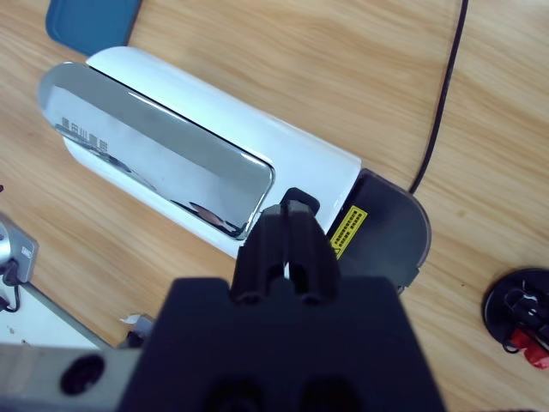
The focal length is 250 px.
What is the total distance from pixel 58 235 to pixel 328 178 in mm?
554

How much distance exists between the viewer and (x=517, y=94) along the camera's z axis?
0.288m

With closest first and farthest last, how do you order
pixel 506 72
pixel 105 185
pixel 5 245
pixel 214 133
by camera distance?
pixel 214 133, pixel 506 72, pixel 105 185, pixel 5 245

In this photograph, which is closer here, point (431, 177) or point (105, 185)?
point (431, 177)

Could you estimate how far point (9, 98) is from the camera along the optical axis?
1.479ft

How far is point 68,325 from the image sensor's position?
1.652 feet

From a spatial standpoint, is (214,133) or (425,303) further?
(425,303)

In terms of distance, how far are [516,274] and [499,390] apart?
0.577 ft

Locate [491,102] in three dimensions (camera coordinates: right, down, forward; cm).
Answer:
(24.8, -13.7, 29.6)

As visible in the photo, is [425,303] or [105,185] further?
[105,185]

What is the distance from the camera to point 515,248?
313 millimetres

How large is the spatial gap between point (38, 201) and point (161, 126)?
0.500 m

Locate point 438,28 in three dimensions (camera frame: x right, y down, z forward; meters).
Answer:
(0.186, -0.225, 0.296)

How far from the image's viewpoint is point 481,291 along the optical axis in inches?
12.96

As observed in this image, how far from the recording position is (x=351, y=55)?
321 mm

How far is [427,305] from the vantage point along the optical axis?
13.64 inches

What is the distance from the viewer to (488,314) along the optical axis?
1.063ft

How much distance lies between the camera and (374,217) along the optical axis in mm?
182

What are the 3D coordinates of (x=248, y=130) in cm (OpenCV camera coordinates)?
(-2.0, -5.2, 15.1)

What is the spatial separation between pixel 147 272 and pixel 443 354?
0.475m

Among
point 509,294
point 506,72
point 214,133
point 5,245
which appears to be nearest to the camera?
point 214,133

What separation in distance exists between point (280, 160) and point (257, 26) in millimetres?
300

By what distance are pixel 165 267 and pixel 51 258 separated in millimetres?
254
